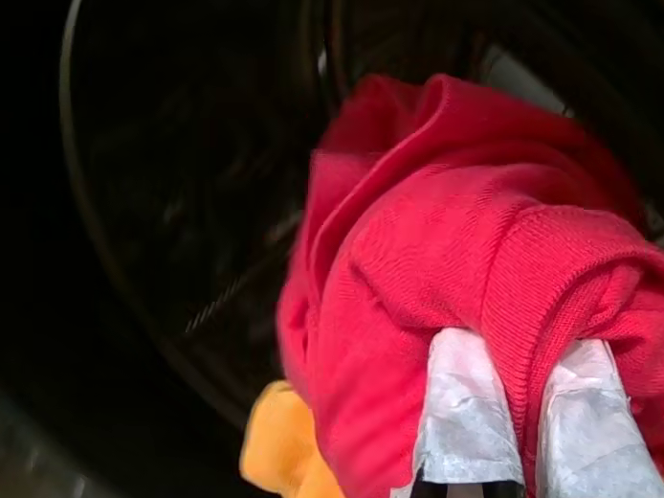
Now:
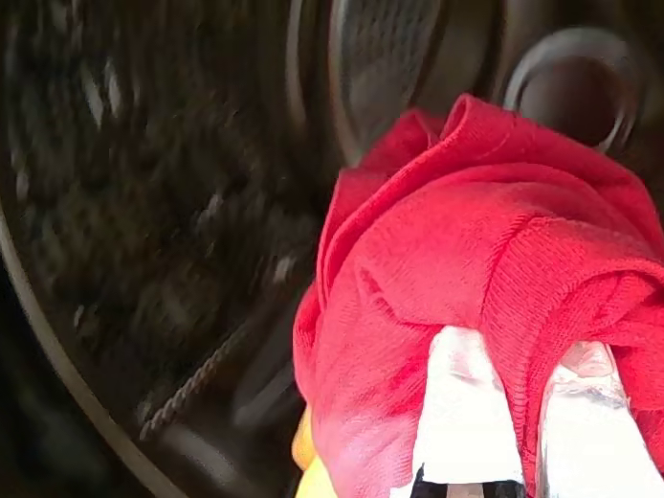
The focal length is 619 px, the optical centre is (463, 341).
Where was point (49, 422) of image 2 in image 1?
[112, 321]
